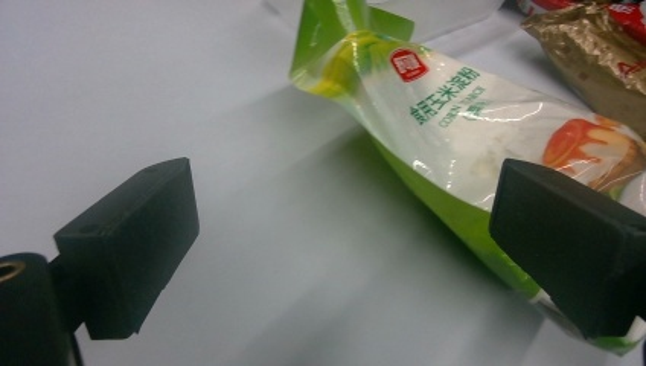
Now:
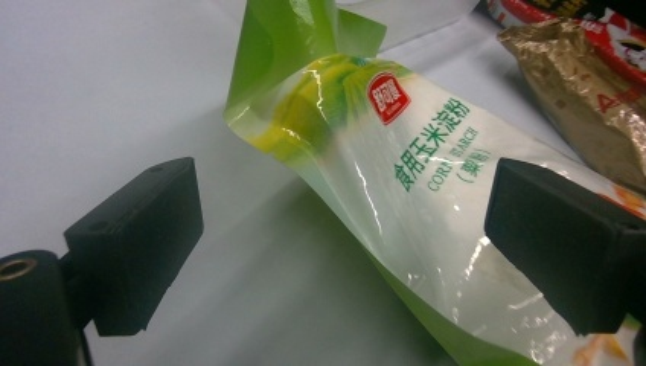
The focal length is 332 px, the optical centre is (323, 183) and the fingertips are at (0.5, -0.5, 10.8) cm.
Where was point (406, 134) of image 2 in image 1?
[423, 91]
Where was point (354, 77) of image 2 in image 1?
[378, 46]
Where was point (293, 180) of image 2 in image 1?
[341, 133]
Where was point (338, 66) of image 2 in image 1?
[366, 37]
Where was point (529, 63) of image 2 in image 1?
[551, 43]
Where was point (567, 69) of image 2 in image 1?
[587, 44]
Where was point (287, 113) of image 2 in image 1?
[331, 71]
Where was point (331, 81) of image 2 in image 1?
[360, 46]
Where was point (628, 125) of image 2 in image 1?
out of view
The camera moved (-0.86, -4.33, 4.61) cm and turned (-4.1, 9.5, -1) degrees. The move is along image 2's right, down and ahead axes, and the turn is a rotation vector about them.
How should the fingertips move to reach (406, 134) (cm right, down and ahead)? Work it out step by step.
Same point in image 1: (423, 91)
Lens distortion: small
Without the rotation = (423, 91) rotated by (4.1, -9.5, 1) degrees = (369, 70)
Shift in y = 70 − 134 = -64 px
Pixels from centre = 70 − 183 = -113 px
Depth = (focal length × move down − pixels from centre × move ahead) ÷ shift = (332 × (-4.33) − (-113) × 4.61) ÷ (-64) = (-1437.56 − (-520.93)) ÷ (-64) = -916.63 ÷ (-64) = 14.3 cm
Right of the camera = (x − centre x) × depth ÷ focal length = (406 − 323) × 14.3 ÷ 332 = 3.6 cm
Down from the camera = (y − centre y) × depth ÷ focal length = (134 − 183) × 14.3 ÷ 332 = -2.1 cm
Offset = (right, down, depth) − fingertips = (3.6, -2.1, 14.3) − (0.5, -0.5, 10.8) = (3.1, -1.6, 3.5) cm
Between the fingers? no
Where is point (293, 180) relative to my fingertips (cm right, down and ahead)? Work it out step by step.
Same point in image 1: (341, 133)
Lens distortion: small
Without the rotation = (341, 133) rotated by (4.1, -9.5, 1) degrees = (287, 108)
Shift in y = 108 − 180 = -72 px
Pixels from centre = 108 − 183 = -75 px
Depth = (focal length × move down − pixels from centre × move ahead) ÷ shift = (332 × (-4.33) − (-75) × 4.61) ÷ (-72) = (-1437.56 − (-345.75)) ÷ (-72) = -1091.81 ÷ (-72) = 15.2 cm
Right of the camera = (x − centre x) × depth ÷ focal length = (293 − 323) × 15.2 ÷ 332 = -1.4 cm
Down from the camera = (y − centre y) × depth ÷ focal length = (180 − 183) × 15.2 ÷ 332 = -0.1 cm
Offset = (right, down, depth) − fingertips = (-1.4, -0.1, 15.2) − (0.5, -0.5, 10.8) = (-1.9, 0.4, 4.4) cm
Between the fingers? no
